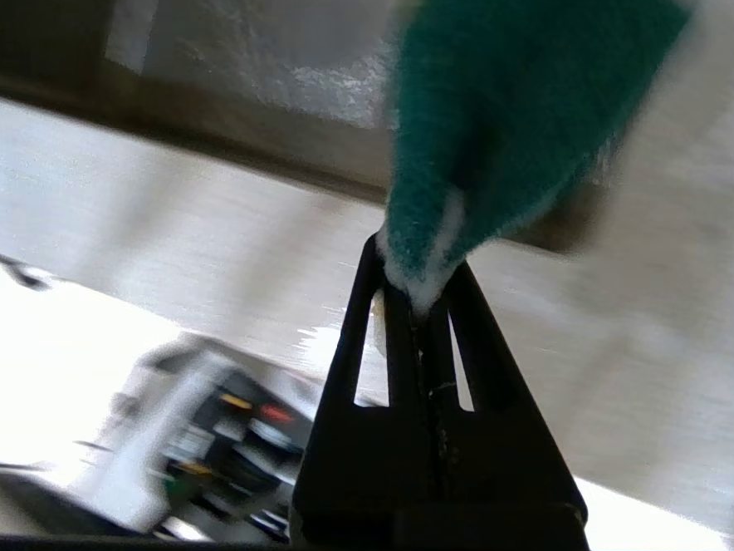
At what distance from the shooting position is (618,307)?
0.851 feet

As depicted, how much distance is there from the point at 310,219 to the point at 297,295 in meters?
0.043

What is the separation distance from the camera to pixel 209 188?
306 mm

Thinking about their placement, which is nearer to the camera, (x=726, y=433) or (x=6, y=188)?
(x=726, y=433)

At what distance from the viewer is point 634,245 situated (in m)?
0.256

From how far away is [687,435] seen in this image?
256mm

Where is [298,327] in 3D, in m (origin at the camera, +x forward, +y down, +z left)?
(0.300, 0.028, 0.038)

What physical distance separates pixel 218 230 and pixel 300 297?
62mm

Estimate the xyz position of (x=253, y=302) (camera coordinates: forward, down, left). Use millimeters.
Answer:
(305, 15, 64)

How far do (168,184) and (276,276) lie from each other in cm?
8.5

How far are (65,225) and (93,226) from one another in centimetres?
2.2

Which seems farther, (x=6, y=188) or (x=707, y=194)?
(x=6, y=188)

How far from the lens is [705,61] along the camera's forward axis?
24.3 centimetres

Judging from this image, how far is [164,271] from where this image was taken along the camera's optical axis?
0.317 m

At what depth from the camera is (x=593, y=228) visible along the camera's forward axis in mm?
260

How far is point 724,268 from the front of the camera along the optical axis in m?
0.247

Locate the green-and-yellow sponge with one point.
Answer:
(516, 110)
